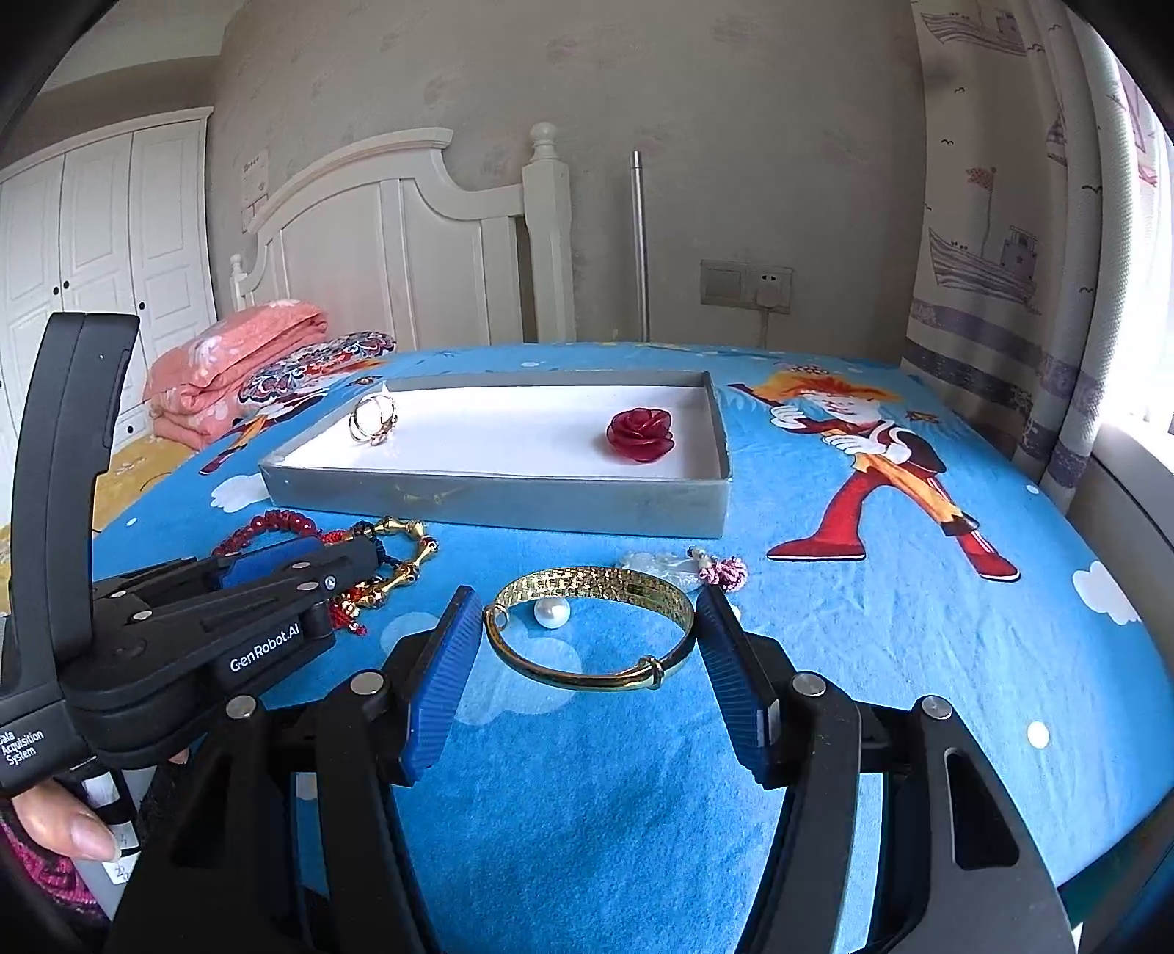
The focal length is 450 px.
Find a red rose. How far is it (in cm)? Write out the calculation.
Pixel: (642, 435)
Opposite edges: (608, 439), (670, 431)
Span in the image = sqrt((670 - 608)^2 + (439 - 431)^2) = 63 px
Actual span ≈ 3.9 cm
Depth = focal length * actual span / span in the image = 450 * 3.9 / 63 = 27.9 cm
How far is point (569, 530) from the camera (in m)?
0.224
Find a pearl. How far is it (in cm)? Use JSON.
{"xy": [552, 610], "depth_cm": 16.7}
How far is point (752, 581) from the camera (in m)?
0.186
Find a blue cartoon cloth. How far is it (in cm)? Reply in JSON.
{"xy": [569, 820], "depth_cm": 10.3}
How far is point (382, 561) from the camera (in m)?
0.203
